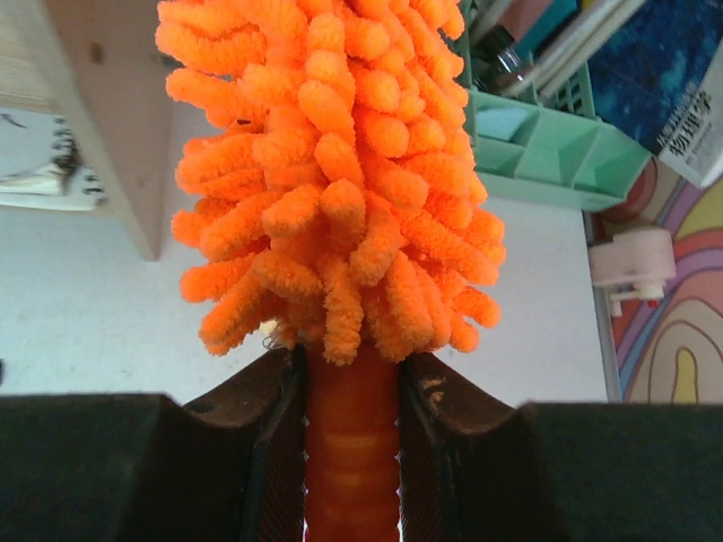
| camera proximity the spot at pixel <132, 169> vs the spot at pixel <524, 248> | spot at pixel <132, 169> |
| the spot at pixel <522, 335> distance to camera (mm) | 511 |
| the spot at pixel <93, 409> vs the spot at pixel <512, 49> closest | spot at pixel <93, 409> |
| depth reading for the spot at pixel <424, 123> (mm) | 105 |
